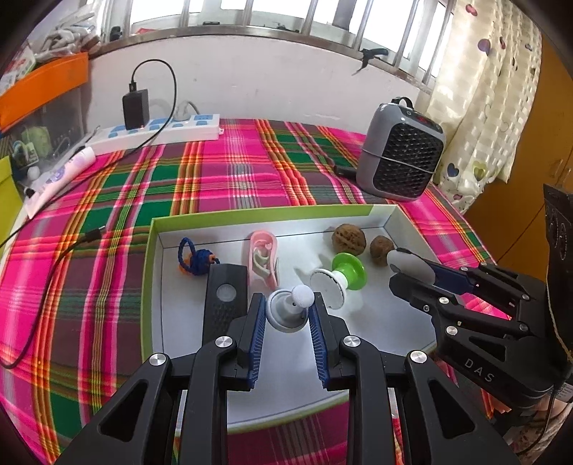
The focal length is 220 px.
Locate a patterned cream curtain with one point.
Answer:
(482,89)

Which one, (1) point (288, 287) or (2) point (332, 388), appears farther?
(1) point (288, 287)

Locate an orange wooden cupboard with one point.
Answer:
(536, 160)

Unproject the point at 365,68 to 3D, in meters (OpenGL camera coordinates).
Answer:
(0.202, 0.448, -0.408)

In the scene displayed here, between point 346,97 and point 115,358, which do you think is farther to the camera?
point 346,97

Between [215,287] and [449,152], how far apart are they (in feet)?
2.569

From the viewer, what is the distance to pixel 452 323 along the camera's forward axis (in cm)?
9.6

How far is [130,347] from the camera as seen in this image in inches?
4.36

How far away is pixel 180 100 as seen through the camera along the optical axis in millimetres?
379

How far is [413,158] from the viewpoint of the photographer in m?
0.234

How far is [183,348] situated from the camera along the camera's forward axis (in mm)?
121

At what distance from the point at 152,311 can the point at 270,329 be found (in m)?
0.080

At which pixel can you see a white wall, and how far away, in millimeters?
(268, 89), 421 millimeters

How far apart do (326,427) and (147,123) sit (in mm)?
463

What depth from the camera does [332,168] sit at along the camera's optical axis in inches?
12.58

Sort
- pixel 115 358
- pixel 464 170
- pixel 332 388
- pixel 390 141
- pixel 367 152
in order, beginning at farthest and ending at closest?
pixel 464 170 > pixel 367 152 > pixel 390 141 > pixel 115 358 > pixel 332 388

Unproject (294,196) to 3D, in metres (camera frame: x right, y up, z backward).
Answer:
(0.009, 0.053, -0.248)

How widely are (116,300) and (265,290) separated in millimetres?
121

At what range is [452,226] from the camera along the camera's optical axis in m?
0.297

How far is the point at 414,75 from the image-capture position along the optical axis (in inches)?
18.18
